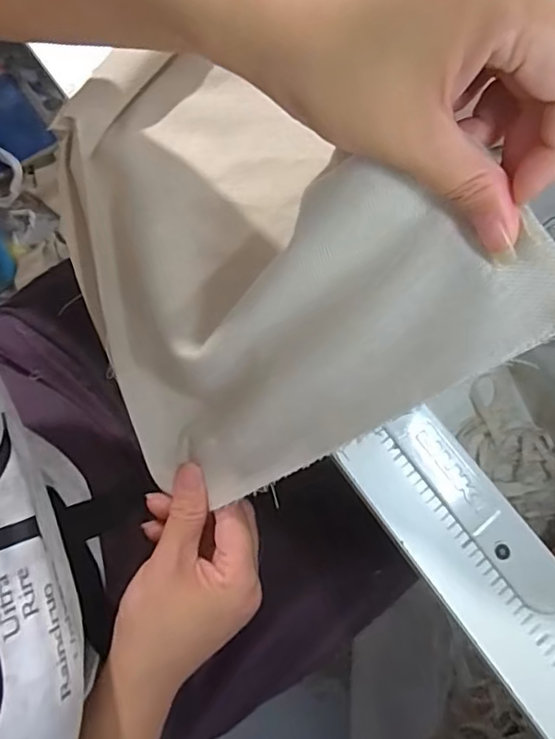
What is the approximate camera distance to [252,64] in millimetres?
159

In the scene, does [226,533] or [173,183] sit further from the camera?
[226,533]

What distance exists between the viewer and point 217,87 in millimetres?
309

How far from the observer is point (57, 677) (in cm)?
27.2

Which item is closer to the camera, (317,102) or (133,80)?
(317,102)

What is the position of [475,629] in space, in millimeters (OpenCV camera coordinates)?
(89, 113, 264)

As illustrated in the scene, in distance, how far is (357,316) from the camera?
9.36 inches

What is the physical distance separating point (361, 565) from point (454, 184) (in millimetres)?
321

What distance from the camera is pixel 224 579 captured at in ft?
1.08

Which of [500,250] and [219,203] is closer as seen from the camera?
[500,250]

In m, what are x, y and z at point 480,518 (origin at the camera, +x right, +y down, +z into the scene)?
(0.097, 0.068, 0.271)

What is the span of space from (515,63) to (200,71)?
22.6 centimetres

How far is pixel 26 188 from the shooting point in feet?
3.86

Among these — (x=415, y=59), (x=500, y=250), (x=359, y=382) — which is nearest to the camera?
(x=415, y=59)

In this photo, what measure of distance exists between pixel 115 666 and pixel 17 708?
0.250ft

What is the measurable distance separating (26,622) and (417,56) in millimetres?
277

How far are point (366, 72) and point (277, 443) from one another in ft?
0.63

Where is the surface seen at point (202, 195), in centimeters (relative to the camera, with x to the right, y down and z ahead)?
(-4.3, -10.1, 30.0)

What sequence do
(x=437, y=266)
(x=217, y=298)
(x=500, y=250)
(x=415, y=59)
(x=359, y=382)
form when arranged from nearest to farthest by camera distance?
(x=415, y=59), (x=500, y=250), (x=437, y=266), (x=359, y=382), (x=217, y=298)

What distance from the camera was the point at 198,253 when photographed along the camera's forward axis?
0.30 m

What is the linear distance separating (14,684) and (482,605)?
0.20 metres

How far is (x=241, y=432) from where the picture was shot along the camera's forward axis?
310mm

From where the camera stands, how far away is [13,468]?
286 millimetres
